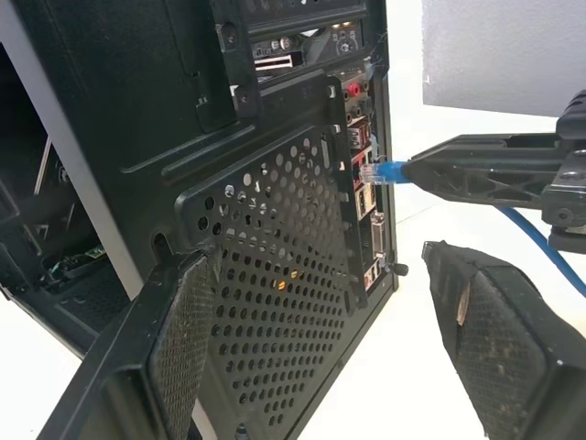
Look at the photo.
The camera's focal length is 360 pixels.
**Question:** Let me know how far beyond pixel (198,257) the perforated vent grille near (276,274) sits along the viewing direction. I need it in mm.
**Answer:** 75

**Question:** If I'm looking through this camera, how far away is pixel (112,97), in mm?
**Answer:** 100

**Question:** The perforated vent grille near (276,274) from pixel (231,350), distance, in mm?
**Answer:** 39

**Question:** Is pixel (185,186) nearer the camera than pixel (231,350), or is it the reverse?
**Answer:** pixel (185,186)

**Question:** From this vantage point, how far off is pixel (149,124), in mm?
**Answer:** 111

**Question:** I need to know: is pixel (434,285) over 50 mm from the camera?
**Answer:** Yes.

**Question:** I'm wondering how far pixel (149,124) is from pixel (198,257). I need it in mm.
**Answer:** 45

**Question:** Please verify whether the lens is less than 100 mm from pixel (335,299).
**Answer:** No.

